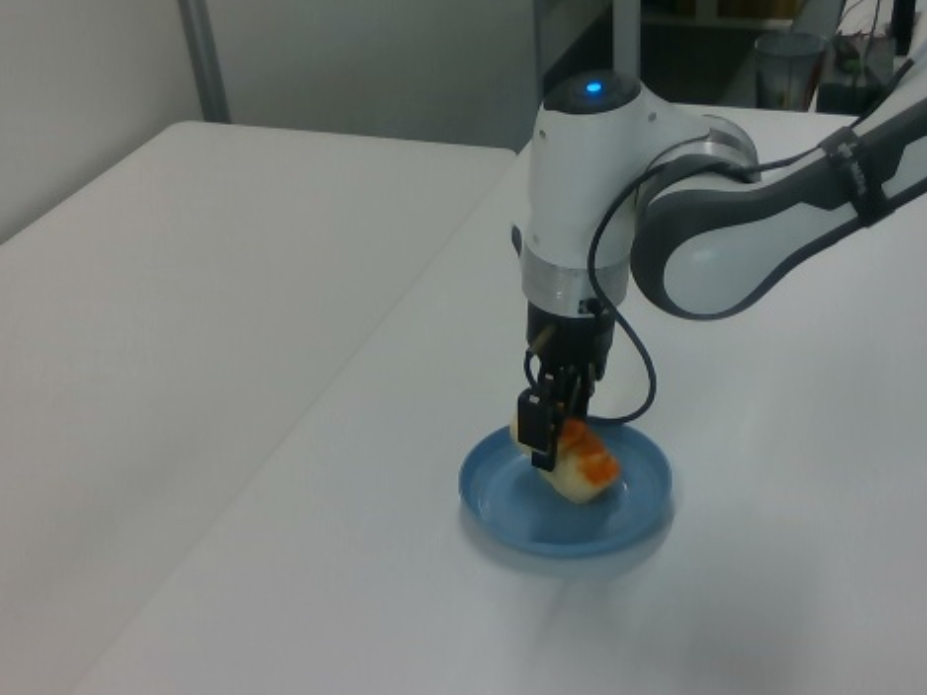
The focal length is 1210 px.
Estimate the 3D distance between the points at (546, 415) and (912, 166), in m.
0.356
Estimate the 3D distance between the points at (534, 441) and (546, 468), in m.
0.055
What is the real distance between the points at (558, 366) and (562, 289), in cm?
8.2
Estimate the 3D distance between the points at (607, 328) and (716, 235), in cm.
19.7
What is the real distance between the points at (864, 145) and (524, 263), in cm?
28.6
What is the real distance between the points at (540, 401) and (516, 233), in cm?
14.4
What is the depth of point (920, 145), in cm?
78.4
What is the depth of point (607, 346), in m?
1.010
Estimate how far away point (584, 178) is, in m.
0.878
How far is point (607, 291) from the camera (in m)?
0.952
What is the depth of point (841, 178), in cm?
79.5
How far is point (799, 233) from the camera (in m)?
0.815
